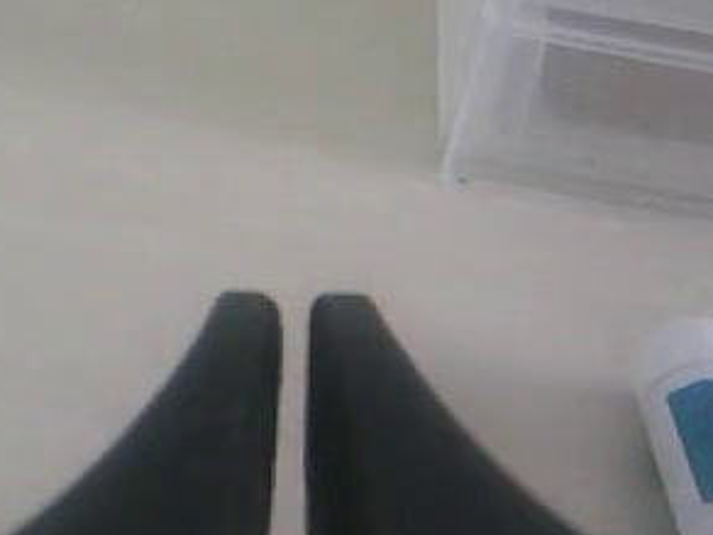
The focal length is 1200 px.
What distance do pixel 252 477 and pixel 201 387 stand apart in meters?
0.01

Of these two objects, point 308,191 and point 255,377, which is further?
point 308,191

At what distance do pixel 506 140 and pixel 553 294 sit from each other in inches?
2.67

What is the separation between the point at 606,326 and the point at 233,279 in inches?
5.11

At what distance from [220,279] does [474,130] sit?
12.1cm

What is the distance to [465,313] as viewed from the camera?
0.42 metres

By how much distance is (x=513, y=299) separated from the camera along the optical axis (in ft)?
1.41

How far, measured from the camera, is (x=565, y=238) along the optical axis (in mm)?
461

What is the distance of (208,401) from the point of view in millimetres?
91

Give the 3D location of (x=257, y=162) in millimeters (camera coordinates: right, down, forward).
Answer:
(-38, -40, 462)

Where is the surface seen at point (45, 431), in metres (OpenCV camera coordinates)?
(-0.088, 0.046, 0.347)

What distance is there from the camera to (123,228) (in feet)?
1.37

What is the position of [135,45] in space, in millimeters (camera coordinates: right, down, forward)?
(-96, -96, 511)

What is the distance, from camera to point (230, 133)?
1.558ft

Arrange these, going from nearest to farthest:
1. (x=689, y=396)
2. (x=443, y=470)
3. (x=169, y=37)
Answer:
(x=443, y=470) → (x=689, y=396) → (x=169, y=37)

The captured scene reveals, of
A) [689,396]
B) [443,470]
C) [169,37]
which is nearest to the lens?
[443,470]

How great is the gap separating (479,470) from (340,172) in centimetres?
38.7

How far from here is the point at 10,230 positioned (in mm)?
407

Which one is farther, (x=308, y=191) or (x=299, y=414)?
(x=308, y=191)

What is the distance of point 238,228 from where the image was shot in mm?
429

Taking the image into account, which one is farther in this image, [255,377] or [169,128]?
[169,128]

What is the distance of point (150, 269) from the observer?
40.5 cm

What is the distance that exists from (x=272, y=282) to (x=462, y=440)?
1.066 ft
